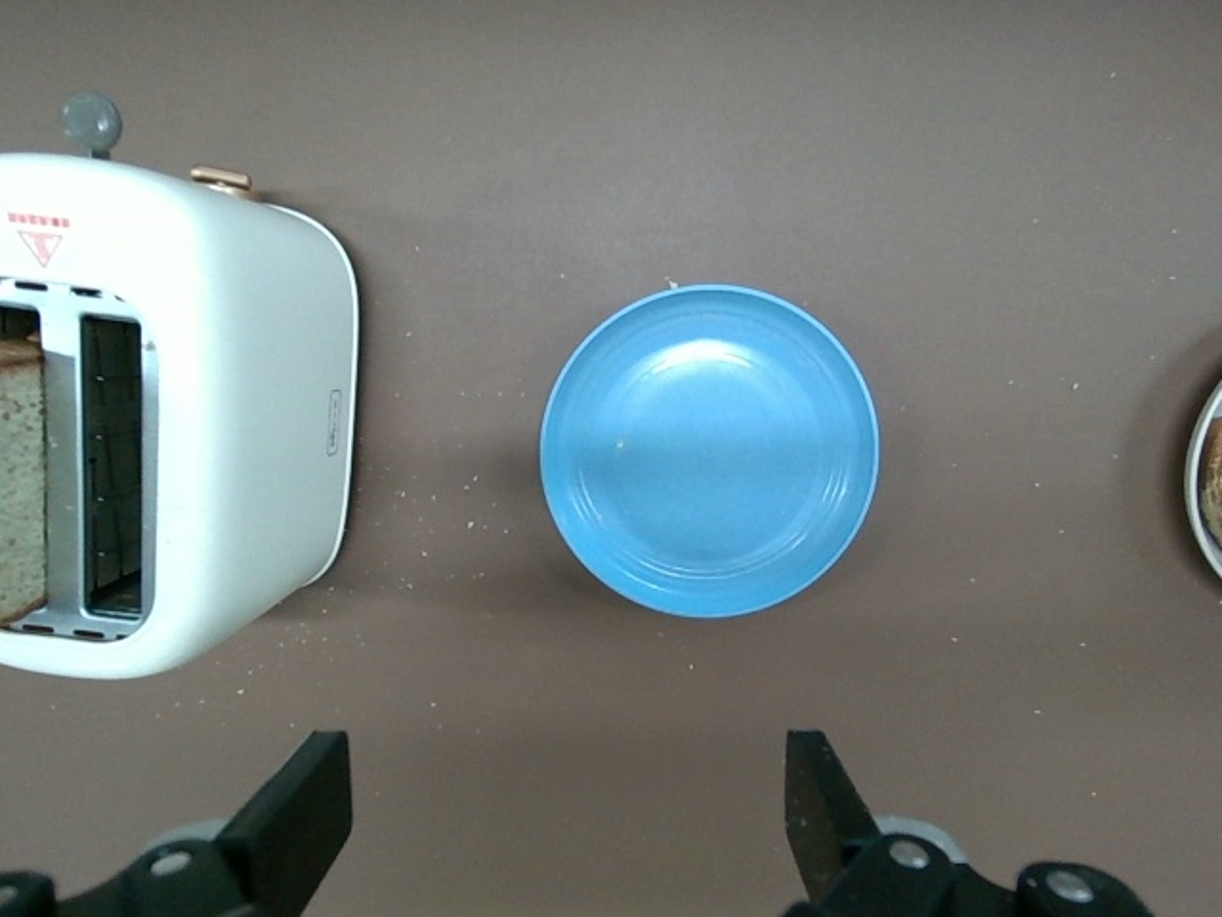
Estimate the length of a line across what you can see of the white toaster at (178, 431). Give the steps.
Actual span ≈ 20.7 cm
Endpoints: (178, 180), (178, 663)
Span in the image = 663 − 180 = 483 px
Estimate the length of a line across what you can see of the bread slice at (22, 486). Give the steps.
Actual span ≈ 11.4 cm
Endpoints: (22, 341), (22, 616)
Span in the image = 616 − 341 = 275 px
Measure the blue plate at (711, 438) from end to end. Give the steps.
Actual span ≈ 19.8 cm
Endpoints: (541, 450), (879, 450)
Span in the image = 879 − 541 = 338 px
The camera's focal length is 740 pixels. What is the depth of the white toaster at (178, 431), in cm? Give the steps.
Depth = focal length × actual span ÷ span in the image = 740 × 20.7 ÷ 483 = 31.7 cm
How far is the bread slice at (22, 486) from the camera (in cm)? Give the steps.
Depth = focal length × actual span ÷ span in the image = 740 × 11.4 ÷ 275 = 30.7 cm
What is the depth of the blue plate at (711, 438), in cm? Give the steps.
Depth = focal length × actual span ÷ span in the image = 740 × 19.8 ÷ 338 = 43.3 cm
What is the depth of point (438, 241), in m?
0.44
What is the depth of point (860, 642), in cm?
48.1
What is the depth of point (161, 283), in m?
0.29
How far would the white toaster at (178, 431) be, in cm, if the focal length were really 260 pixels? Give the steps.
Depth = focal length × actual span ÷ span in the image = 260 × 20.7 ÷ 483 = 11.1 cm
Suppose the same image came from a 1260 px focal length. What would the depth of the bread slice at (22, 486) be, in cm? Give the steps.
Depth = focal length × actual span ÷ span in the image = 1260 × 11.4 ÷ 275 = 52.2 cm
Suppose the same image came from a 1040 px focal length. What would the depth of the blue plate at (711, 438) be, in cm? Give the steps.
Depth = focal length × actual span ÷ span in the image = 1040 × 19.8 ÷ 338 = 60.9 cm
